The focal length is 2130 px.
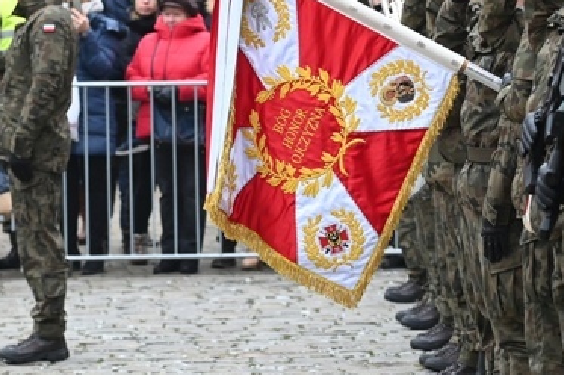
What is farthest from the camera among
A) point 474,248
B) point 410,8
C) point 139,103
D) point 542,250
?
point 139,103

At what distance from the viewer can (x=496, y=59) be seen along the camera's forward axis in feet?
27.7

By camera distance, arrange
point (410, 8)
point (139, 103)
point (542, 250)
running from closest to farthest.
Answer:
1. point (542, 250)
2. point (410, 8)
3. point (139, 103)

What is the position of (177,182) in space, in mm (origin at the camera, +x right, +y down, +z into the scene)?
(-657, -33, 13428)

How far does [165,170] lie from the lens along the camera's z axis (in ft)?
44.3

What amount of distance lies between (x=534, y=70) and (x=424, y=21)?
8.83 feet

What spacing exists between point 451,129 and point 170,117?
4497 mm

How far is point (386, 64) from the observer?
849 centimetres

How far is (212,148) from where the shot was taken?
8621mm

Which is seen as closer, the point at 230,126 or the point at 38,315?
the point at 230,126

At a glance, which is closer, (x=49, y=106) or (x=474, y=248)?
(x=474, y=248)

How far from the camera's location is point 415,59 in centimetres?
849

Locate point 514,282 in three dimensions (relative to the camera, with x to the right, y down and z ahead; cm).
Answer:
(84, 34, 768)

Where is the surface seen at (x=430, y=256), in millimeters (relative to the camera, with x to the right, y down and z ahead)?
(762, 353, 10997)

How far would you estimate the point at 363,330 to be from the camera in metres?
11.1

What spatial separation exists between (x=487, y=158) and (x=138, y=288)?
495cm

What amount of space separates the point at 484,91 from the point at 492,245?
950 millimetres

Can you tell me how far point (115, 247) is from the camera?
14.1 m

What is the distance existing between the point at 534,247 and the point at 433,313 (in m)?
4.27

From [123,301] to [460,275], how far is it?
3.59 meters

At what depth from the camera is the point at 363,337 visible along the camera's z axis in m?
10.9

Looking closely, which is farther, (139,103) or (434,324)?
(139,103)

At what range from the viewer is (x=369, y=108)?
853 centimetres
